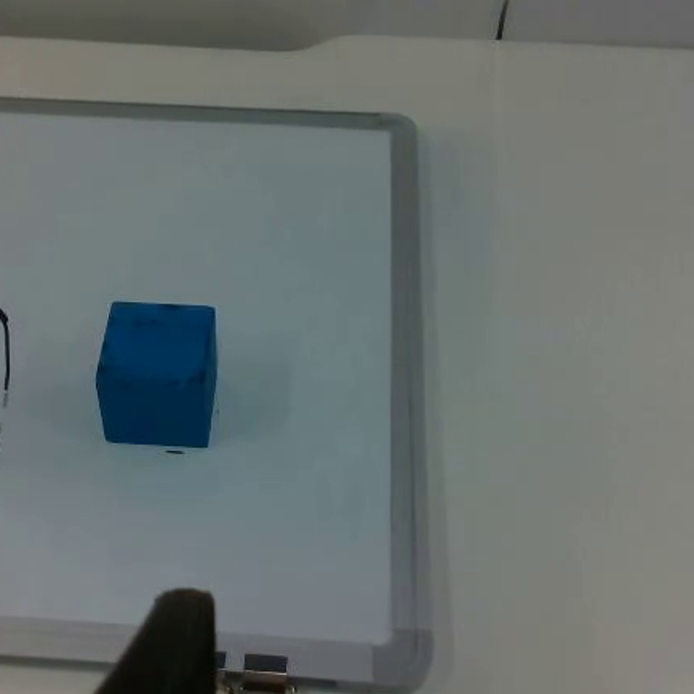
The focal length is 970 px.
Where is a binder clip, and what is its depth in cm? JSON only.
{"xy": [264, 688], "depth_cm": 39.4}
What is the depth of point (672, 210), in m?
0.576
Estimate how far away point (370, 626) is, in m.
0.406
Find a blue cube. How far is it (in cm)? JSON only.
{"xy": [159, 374], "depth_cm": 43.1}
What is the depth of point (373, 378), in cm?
49.2
